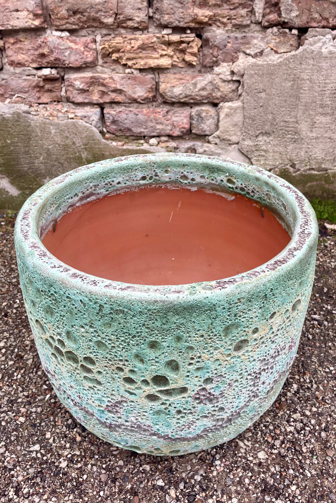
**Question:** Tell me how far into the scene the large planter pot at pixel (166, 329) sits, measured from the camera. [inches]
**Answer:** That's 42.1 inches.

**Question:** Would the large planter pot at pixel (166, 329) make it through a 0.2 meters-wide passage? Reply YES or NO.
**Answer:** NO.

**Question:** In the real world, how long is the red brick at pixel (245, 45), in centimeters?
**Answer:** I'd put the red brick at pixel (245, 45) at 23.6 centimeters.

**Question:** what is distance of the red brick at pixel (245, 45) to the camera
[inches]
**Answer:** 67.0 inches from the camera.

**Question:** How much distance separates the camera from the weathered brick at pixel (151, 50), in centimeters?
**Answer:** That's 171.1 centimeters.

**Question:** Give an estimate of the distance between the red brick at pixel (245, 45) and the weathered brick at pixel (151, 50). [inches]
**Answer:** Roughly 9.2 inches.

